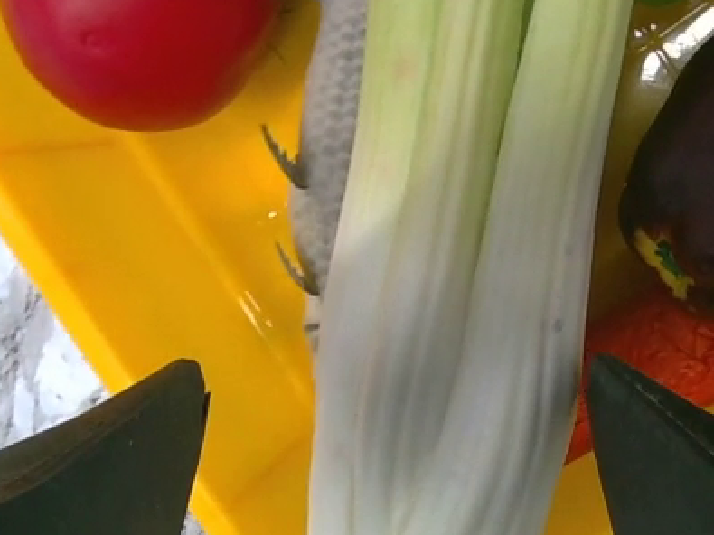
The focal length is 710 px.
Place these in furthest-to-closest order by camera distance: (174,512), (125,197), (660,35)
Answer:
(125,197), (660,35), (174,512)

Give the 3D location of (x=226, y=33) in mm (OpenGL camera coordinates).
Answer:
(-33, 59, -185)

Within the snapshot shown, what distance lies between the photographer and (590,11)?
12.7 centimetres

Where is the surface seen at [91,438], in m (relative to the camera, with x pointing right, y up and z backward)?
(-0.037, -0.024, -0.104)

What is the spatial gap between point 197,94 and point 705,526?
0.162 meters

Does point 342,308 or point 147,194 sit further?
point 147,194

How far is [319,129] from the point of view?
175 millimetres

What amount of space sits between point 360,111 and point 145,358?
10.7 centimetres

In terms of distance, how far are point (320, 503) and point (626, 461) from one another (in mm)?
74

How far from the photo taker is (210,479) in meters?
0.208

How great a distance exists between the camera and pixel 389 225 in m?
0.150

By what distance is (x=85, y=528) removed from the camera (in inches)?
3.92

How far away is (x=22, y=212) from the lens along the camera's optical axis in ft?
0.695

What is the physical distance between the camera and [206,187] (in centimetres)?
25.4

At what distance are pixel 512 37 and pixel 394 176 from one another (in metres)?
0.036

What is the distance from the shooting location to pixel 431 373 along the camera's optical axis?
143mm

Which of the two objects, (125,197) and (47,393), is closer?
(125,197)

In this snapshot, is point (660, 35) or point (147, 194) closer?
point (660, 35)

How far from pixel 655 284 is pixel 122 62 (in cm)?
14.8

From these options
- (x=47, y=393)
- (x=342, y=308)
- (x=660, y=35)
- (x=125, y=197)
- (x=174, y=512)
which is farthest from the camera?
(x=47, y=393)

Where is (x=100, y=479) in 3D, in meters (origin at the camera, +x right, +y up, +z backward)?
(-0.037, -0.030, -0.104)

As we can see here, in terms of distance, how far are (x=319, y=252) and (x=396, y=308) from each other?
42 millimetres

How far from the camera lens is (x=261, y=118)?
0.793ft
